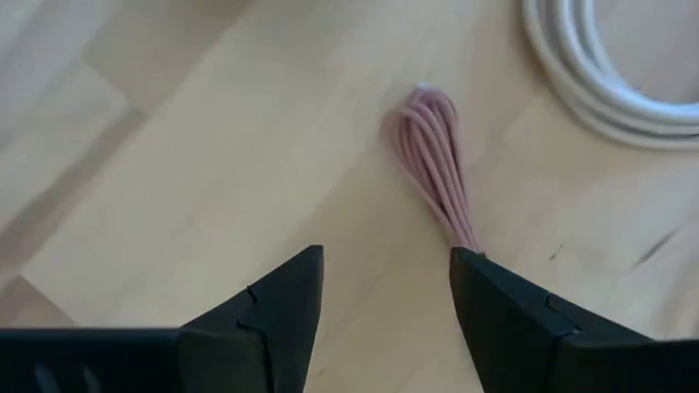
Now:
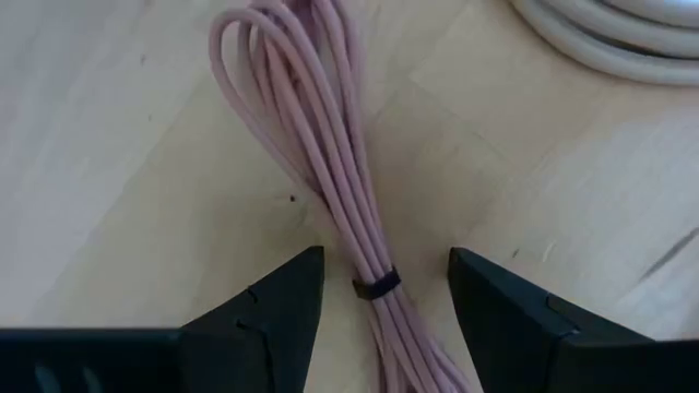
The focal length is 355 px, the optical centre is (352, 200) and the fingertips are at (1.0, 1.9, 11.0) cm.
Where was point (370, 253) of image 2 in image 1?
[469, 236]
